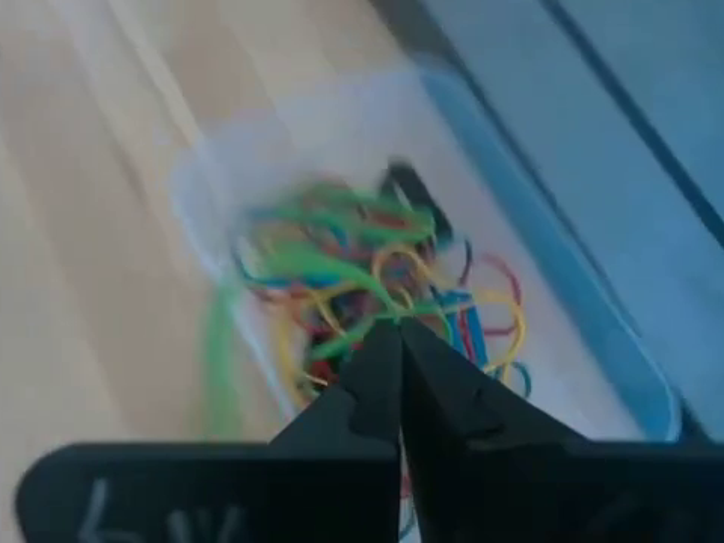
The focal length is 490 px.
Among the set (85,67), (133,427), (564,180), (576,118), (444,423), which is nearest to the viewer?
(444,423)

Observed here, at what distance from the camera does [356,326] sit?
233 mm

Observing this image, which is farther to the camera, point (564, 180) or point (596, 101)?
point (596, 101)

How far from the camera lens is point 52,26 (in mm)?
270

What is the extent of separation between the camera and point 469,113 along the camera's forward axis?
0.326 metres

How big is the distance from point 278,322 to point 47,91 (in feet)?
0.591

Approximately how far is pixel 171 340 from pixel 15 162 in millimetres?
124

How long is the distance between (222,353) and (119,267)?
0.222ft

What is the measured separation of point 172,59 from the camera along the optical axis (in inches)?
11.16

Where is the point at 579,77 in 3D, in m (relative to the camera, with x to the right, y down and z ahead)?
(0.184, -0.164, 0.421)

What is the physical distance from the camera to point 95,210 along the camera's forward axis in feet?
0.803

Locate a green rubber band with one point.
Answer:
(220,362)

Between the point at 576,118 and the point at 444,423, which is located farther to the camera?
the point at 576,118

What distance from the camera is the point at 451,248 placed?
0.951 feet

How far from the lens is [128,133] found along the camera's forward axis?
26.2 cm

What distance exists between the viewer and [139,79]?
0.899ft

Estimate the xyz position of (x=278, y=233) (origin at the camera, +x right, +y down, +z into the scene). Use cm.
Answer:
(-4.6, -2.1, 26.6)

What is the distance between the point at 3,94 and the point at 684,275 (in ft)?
1.472
